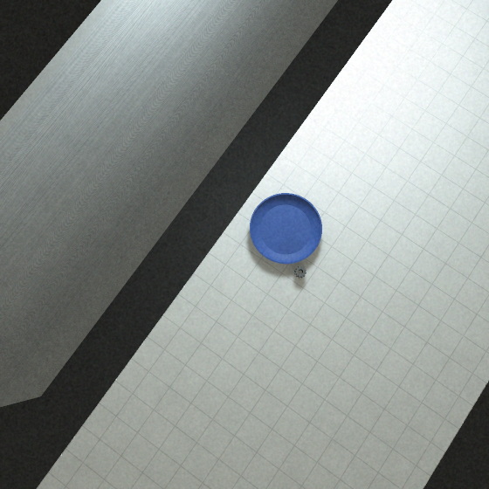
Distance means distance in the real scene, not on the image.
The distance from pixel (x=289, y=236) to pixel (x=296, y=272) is 8 cm.
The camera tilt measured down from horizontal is 79 degrees.
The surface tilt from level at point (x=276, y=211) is 1 degree.
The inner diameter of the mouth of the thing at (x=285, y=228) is 14 cm.
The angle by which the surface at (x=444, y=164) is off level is 0 degrees.
